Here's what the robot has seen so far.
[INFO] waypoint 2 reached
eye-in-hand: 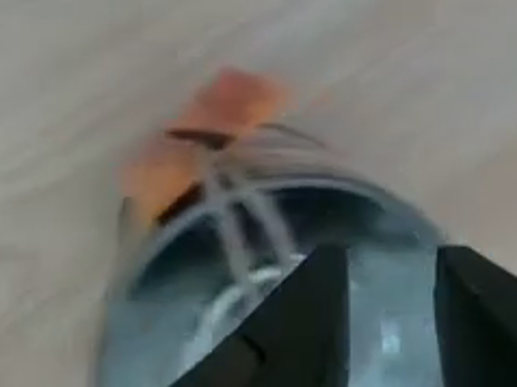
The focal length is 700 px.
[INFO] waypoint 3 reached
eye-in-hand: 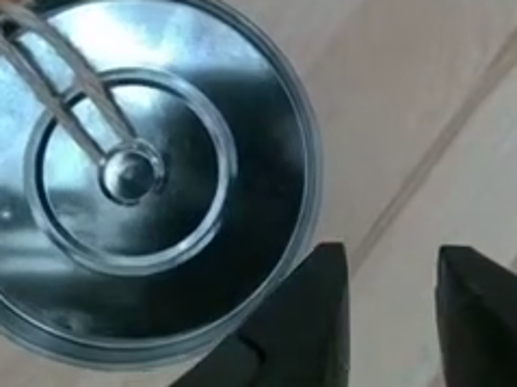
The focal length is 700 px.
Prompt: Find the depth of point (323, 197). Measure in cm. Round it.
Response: Roughly 23 centimeters from the viewpoint.

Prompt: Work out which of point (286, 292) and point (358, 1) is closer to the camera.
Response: Point (286, 292) is closer.

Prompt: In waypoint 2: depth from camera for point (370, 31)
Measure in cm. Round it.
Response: Estimated at 21 centimeters.

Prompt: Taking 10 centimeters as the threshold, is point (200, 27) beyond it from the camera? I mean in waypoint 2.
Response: Yes

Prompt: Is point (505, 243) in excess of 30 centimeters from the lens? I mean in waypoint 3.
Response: No

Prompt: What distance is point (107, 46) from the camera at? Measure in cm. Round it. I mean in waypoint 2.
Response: The depth is 20 centimeters.

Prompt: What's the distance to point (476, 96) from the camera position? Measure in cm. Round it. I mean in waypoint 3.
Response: Close to 23 centimeters.

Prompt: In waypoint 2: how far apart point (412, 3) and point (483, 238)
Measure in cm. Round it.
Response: Roughly 8 centimeters in a straight line.

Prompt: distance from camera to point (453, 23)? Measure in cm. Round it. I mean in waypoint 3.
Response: It's roughly 23 centimeters from the lens.

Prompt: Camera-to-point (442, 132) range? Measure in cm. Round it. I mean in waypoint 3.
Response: Estimated at 23 centimeters.

